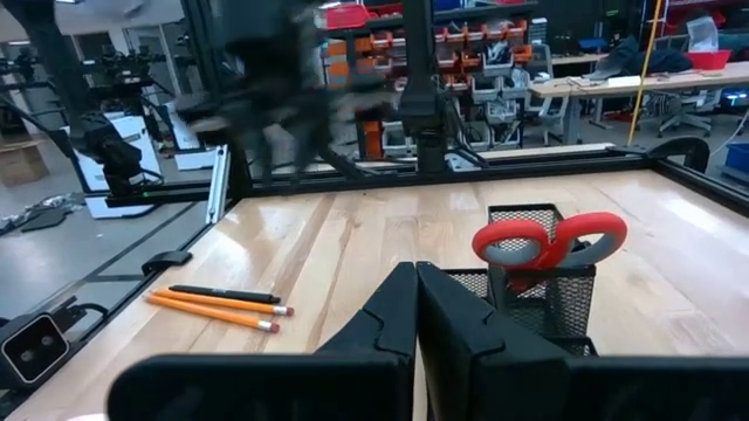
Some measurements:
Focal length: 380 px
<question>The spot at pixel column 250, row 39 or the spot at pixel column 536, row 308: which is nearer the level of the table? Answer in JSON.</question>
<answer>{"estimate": "spot at pixel column 536, row 308"}</answer>
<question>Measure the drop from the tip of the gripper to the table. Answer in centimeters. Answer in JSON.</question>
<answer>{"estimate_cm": 17.8}</answer>
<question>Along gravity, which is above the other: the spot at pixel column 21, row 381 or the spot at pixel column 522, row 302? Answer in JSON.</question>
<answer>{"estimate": "spot at pixel column 522, row 302"}</answer>
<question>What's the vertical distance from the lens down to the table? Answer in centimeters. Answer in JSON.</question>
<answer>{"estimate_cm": 24.2}</answer>
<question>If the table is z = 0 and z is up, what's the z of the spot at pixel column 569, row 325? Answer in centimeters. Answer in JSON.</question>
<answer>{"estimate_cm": 5.4}</answer>
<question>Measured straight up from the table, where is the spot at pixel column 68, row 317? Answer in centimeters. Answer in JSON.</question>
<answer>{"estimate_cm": 3.1}</answer>
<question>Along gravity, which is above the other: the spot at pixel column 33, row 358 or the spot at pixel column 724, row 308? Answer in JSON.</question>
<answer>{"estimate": "spot at pixel column 33, row 358"}</answer>
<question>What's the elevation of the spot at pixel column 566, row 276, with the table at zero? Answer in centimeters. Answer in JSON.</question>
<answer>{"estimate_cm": 9.6}</answer>
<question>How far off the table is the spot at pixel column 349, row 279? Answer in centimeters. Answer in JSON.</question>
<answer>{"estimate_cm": 0.0}</answer>
